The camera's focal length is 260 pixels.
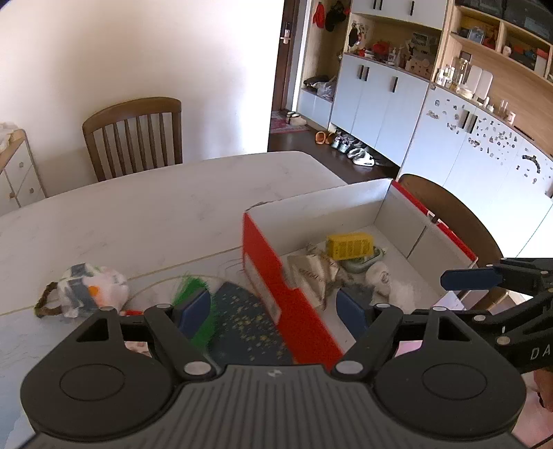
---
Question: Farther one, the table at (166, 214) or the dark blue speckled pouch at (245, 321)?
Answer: The table.

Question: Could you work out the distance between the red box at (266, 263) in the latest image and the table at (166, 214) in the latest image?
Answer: Roughly 25.9cm.

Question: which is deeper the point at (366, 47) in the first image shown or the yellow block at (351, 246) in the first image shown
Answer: The point at (366, 47) in the first image shown.

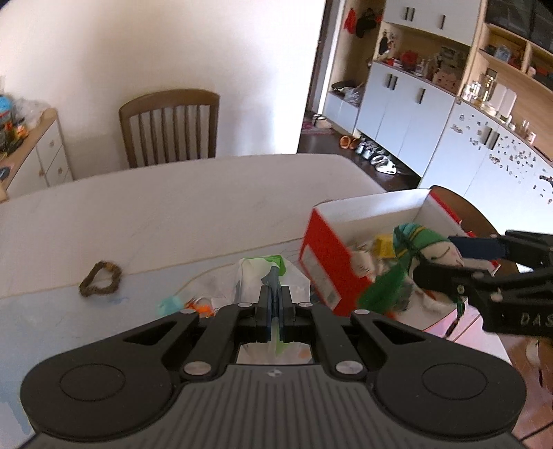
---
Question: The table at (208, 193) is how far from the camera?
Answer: Roughly 50.8cm.

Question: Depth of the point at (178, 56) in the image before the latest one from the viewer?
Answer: Roughly 90.0cm.

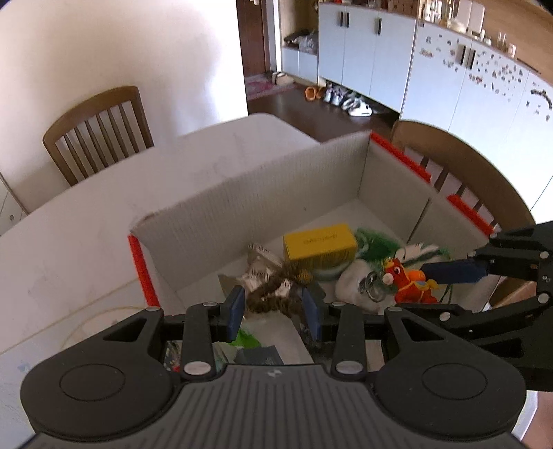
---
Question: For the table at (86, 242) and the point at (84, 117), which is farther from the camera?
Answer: The point at (84, 117).

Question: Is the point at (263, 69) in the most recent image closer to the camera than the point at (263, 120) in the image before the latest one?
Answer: No.

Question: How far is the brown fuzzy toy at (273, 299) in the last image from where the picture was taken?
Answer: Roughly 20.0cm.

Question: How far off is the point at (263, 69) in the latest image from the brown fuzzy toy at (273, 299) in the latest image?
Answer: Roughly 319.6cm.

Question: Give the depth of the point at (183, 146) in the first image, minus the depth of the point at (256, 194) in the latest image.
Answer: 97.4cm.

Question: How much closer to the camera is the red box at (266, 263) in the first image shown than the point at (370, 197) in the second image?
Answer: 9.7cm.

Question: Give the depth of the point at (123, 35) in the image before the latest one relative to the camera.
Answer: Roughly 70.0cm.

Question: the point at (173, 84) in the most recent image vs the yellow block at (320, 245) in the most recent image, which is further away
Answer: The point at (173, 84) in the most recent image.

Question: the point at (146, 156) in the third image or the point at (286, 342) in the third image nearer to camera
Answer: The point at (286, 342) in the third image.

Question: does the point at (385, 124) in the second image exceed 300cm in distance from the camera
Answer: No.

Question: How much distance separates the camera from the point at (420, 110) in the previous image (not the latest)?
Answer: Roughly 175.9cm.

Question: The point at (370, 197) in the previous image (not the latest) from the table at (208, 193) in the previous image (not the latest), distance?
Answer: Roughly 31.1cm.

